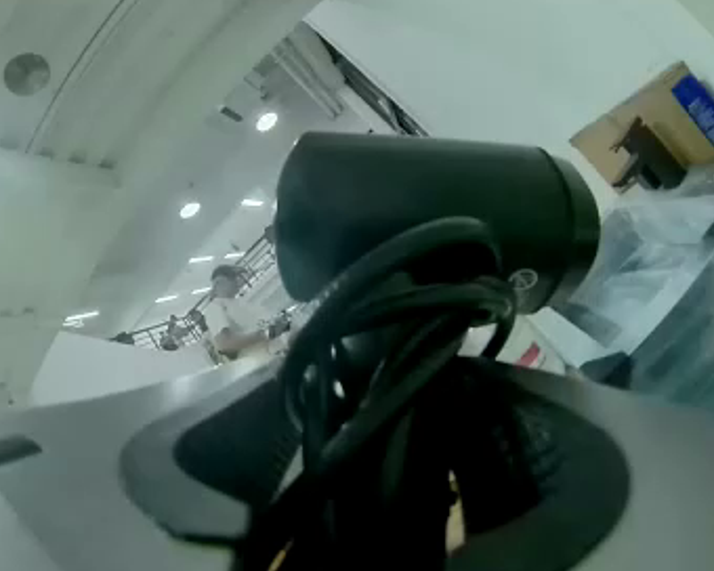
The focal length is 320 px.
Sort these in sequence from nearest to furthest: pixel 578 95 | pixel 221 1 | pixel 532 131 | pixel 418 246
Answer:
1. pixel 418 246
2. pixel 578 95
3. pixel 532 131
4. pixel 221 1

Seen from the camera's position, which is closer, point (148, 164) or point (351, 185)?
point (351, 185)

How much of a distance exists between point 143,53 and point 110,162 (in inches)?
32.58

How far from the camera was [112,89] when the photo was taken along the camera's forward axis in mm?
1328

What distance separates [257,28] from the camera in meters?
1.455

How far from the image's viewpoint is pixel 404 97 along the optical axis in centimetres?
217.6

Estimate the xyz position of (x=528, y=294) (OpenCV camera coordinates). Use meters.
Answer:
(0.063, 0.006, 0.110)

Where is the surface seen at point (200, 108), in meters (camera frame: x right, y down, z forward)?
(-1.019, -1.072, 1.675)

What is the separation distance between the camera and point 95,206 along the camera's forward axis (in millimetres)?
1815

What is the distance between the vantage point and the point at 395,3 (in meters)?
0.989

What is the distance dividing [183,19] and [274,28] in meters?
0.544

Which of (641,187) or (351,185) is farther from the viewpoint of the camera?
(641,187)

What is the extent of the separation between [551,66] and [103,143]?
242.0cm

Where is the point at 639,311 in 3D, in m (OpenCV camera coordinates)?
(0.574, 0.087, 0.534)

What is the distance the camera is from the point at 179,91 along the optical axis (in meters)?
1.607

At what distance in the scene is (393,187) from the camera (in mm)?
100

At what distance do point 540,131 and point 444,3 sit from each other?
0.598 m

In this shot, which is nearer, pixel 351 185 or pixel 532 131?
pixel 351 185

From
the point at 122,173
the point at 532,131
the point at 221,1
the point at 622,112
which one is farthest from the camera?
the point at 122,173

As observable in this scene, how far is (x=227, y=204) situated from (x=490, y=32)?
5.407 m

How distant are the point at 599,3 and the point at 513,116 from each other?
2.484ft

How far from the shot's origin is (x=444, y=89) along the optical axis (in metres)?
1.421

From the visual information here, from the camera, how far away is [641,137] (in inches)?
18.32
